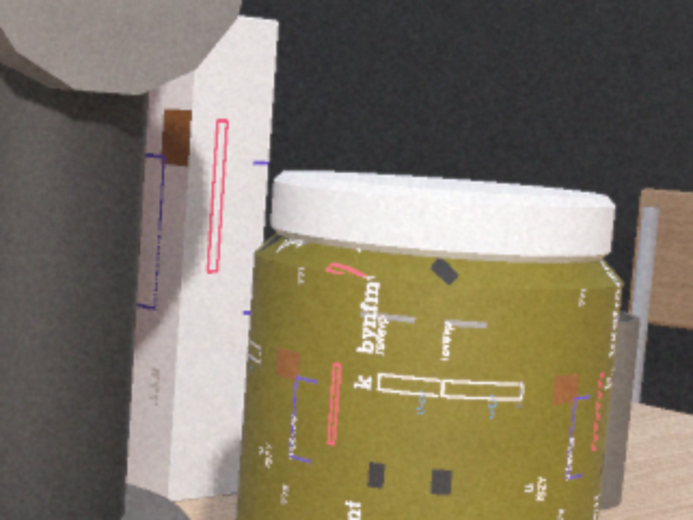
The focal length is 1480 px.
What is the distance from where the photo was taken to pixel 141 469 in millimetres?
590

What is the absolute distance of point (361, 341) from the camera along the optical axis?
32.7 cm

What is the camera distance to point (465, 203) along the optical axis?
324mm

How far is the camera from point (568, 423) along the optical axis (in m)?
0.337

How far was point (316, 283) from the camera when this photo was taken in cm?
33.2

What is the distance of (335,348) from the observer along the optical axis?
33.0 centimetres

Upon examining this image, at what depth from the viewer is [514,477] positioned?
0.330 meters

